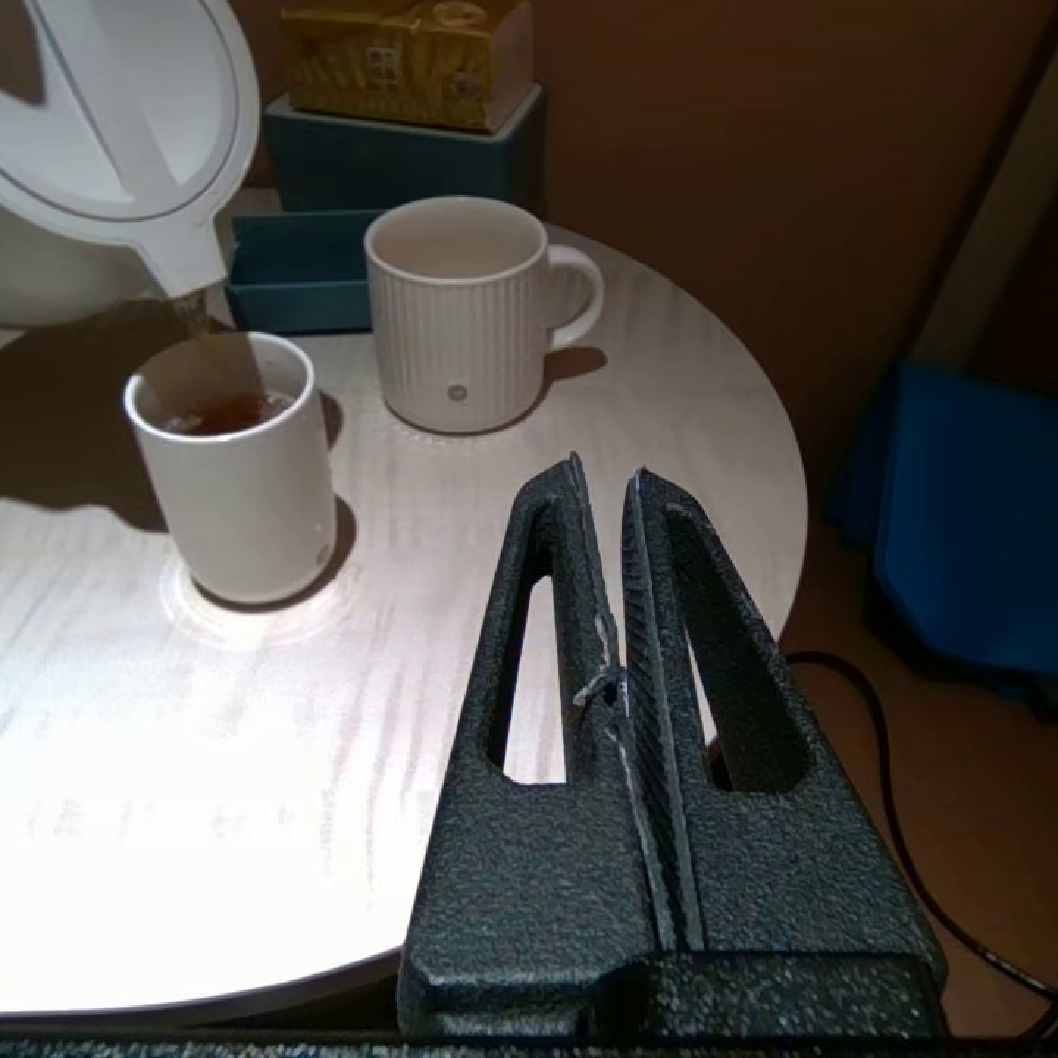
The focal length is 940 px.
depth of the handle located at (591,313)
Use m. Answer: Depth: 0.503 metres.
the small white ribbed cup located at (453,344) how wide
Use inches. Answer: Looks like 4.8 inches.
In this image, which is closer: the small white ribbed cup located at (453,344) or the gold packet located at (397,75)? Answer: The small white ribbed cup is closest.
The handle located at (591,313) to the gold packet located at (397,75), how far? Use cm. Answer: I'd say 20.1 centimetres.
